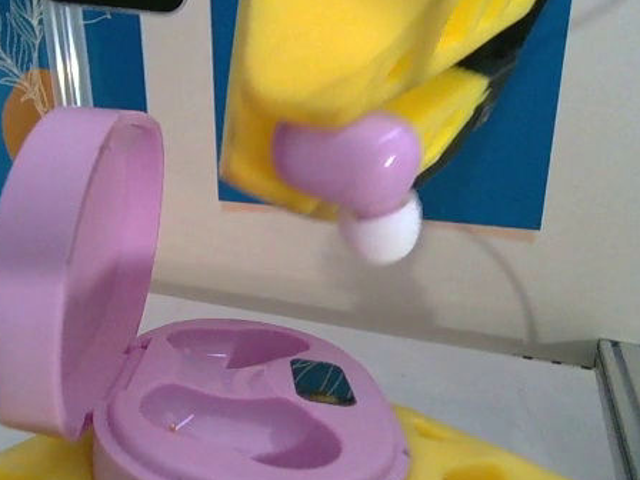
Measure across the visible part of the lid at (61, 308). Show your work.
Physical size ≈ 4.3 cm
Edges: (41, 431), (95, 109)
Size in the image = √((95 − 41)² + (431 − 109)²) = 326 px
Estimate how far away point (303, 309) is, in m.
0.807
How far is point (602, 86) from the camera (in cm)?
58.0
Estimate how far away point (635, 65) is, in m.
0.562
